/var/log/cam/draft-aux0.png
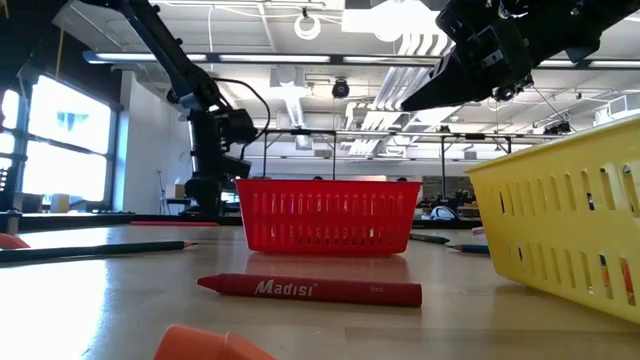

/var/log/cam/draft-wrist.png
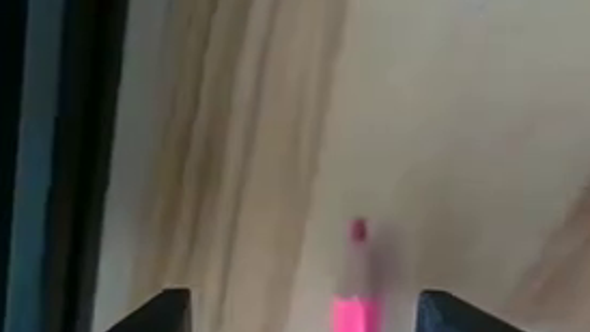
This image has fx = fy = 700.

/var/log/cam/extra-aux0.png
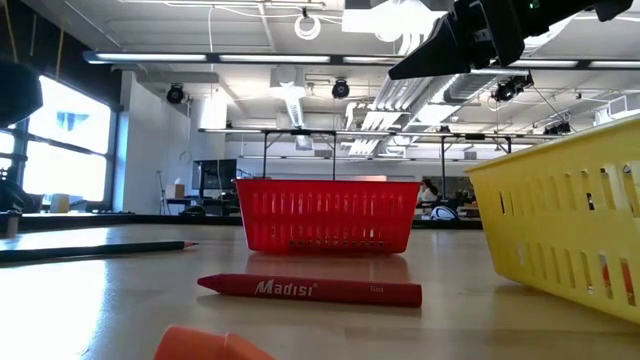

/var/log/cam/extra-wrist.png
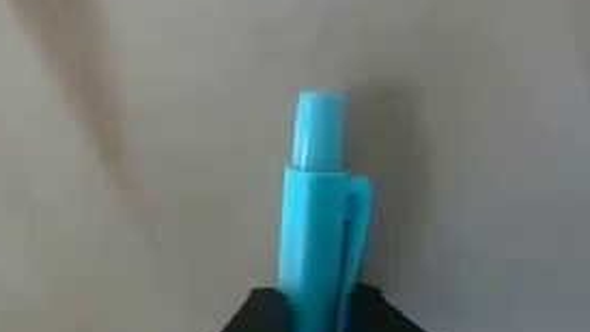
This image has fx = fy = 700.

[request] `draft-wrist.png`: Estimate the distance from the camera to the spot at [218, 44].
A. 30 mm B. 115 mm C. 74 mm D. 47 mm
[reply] B
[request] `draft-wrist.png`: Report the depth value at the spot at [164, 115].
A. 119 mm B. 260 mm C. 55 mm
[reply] A
